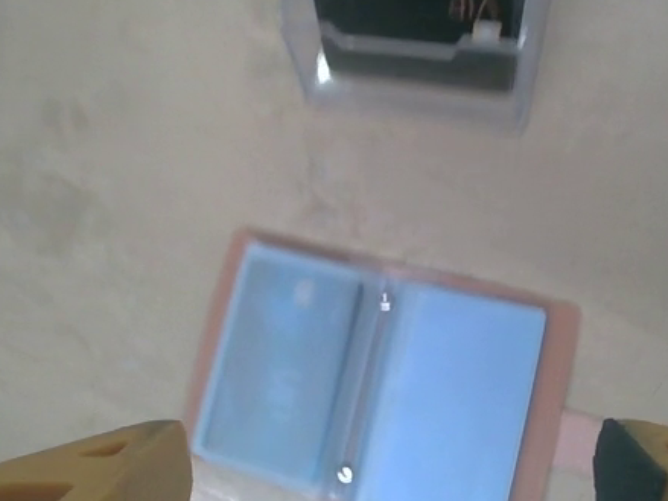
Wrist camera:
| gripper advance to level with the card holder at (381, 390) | 0.13 m |
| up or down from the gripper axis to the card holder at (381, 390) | down |
